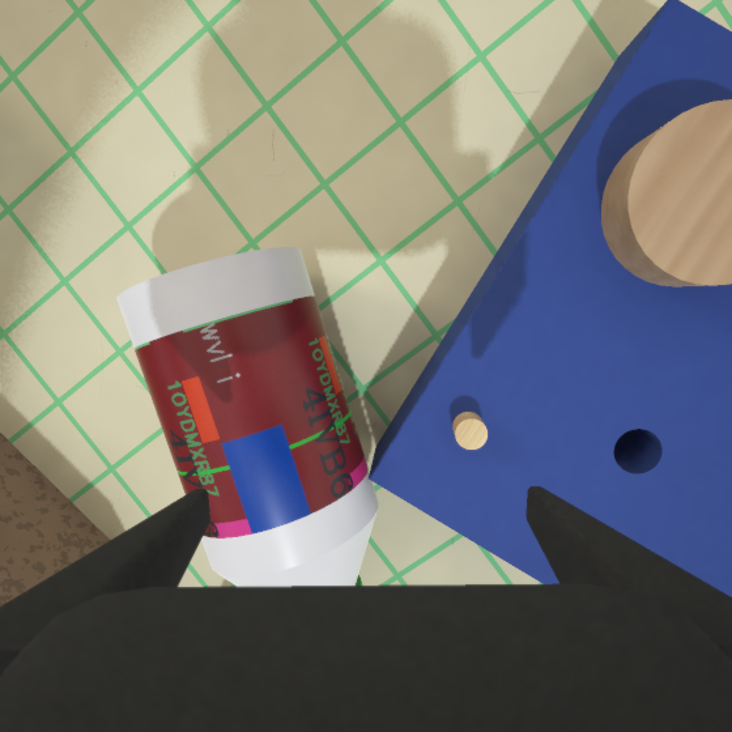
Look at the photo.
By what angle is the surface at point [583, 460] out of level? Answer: 0 deg
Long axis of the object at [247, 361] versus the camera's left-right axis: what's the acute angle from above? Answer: 73 deg
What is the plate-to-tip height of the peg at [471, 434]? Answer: 0.009 metres
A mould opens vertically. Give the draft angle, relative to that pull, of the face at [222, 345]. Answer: 78 deg
